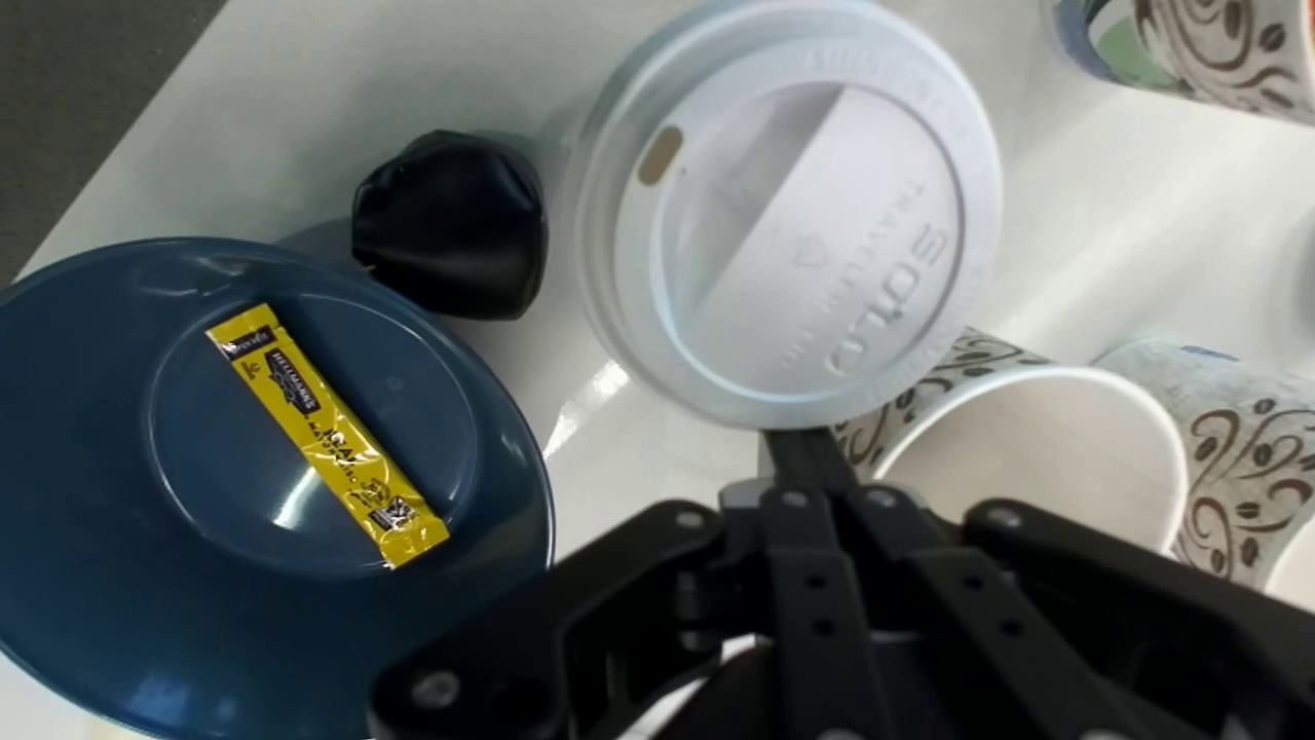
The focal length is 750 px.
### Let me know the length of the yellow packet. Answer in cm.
approximately 10.6 cm

